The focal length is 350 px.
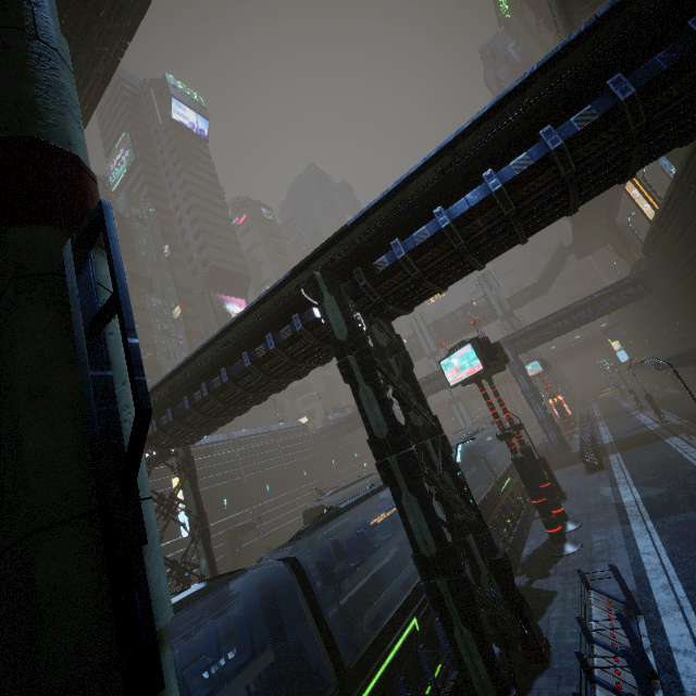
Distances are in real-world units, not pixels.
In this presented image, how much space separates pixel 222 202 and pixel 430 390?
60680mm

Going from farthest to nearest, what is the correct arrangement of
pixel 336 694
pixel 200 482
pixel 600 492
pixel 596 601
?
1. pixel 200 482
2. pixel 600 492
3. pixel 596 601
4. pixel 336 694

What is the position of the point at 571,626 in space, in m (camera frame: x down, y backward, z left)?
(7.84, -9.78, -6.28)

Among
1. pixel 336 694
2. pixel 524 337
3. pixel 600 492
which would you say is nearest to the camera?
pixel 336 694

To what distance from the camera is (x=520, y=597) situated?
31.7ft

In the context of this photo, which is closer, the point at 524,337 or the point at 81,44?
the point at 81,44

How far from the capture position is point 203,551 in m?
17.3

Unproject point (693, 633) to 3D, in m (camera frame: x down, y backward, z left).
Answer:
(6.58, -8.02, -7.95)

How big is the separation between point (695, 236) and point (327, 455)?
136 ft

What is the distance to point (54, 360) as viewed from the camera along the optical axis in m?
2.71

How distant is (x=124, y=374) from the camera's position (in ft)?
10.3

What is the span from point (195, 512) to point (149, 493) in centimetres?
1752

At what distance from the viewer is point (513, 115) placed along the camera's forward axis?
308 inches

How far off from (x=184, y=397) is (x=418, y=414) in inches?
379

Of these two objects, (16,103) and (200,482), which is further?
(200,482)

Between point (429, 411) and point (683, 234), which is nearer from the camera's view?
point (429, 411)

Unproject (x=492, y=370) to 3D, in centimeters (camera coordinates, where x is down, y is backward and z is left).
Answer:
(122, -1902, -787)

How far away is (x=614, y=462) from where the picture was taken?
23.5m

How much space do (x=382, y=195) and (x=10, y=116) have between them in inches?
279

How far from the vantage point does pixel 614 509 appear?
16234mm

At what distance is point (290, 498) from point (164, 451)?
24825 millimetres

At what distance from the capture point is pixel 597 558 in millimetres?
12719

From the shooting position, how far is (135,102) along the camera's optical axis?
7544 cm
